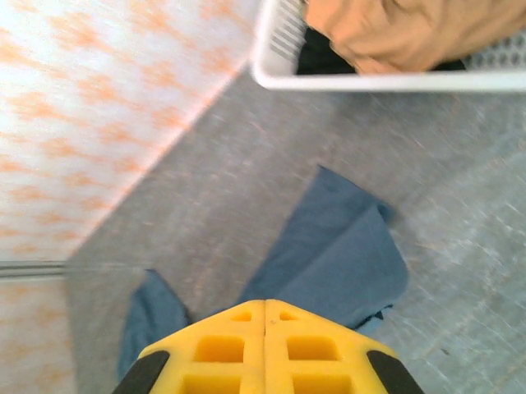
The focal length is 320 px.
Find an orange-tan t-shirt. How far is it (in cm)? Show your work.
Location: (394, 29)
Edge pixels: (328, 37), (506, 37)
Apparent size = 506 − 328 = 178 px
True size ≈ 16.5 cm
Distance from the camera = focal length × true size / apparent size = 320 × 16.5 / 178 = 29.7 cm
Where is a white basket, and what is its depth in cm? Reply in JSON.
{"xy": [370, 80], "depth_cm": 28.0}
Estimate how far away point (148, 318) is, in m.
0.58
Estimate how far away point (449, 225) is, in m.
0.32
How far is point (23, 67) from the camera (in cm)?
42.0
